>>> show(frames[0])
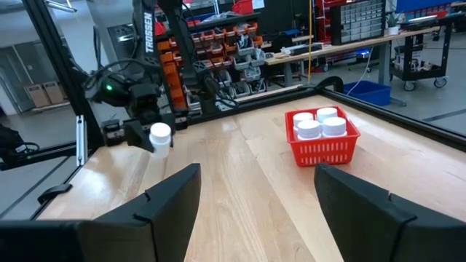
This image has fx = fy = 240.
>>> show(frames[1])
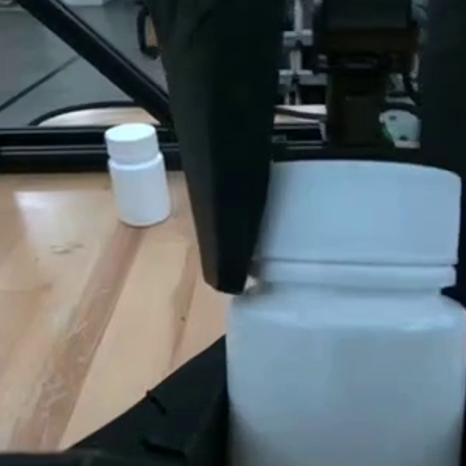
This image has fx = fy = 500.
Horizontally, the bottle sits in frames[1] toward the right.
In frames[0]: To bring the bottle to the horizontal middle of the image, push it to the right.
